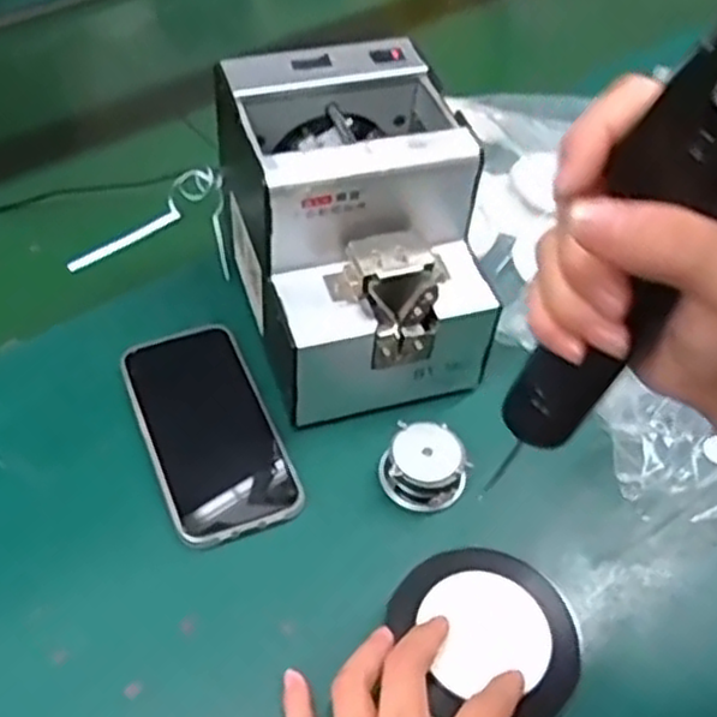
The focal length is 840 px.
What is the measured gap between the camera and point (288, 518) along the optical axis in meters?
0.474

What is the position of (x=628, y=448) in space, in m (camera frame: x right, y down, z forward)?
(0.155, 0.052, 0.484)

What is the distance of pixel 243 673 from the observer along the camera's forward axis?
0.417m

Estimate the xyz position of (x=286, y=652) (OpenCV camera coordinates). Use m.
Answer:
(-0.037, 0.151, 0.426)

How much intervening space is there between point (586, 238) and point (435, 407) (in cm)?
26.6

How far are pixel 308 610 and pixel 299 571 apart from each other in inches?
0.90

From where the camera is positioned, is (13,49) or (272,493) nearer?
(272,493)

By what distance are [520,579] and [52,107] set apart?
0.705m

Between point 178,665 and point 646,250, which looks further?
point 178,665

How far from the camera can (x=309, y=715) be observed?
1.301 ft

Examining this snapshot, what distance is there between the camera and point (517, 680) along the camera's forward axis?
16.38 inches

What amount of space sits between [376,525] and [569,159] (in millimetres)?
264

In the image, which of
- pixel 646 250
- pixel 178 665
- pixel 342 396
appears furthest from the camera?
pixel 342 396

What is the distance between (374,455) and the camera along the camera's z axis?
502 millimetres

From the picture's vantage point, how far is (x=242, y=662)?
42.0 cm

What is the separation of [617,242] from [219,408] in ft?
1.019

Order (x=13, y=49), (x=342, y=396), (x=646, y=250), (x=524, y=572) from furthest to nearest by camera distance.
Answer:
(x=13, y=49) > (x=342, y=396) > (x=524, y=572) > (x=646, y=250)

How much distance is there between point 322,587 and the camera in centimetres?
45.3

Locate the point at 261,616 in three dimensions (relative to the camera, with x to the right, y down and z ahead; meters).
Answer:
(-0.051, 0.135, 0.437)

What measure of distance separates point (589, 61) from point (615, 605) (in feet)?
2.742

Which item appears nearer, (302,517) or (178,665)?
(178,665)

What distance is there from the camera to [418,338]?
0.485 meters

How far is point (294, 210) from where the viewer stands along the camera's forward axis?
0.457m
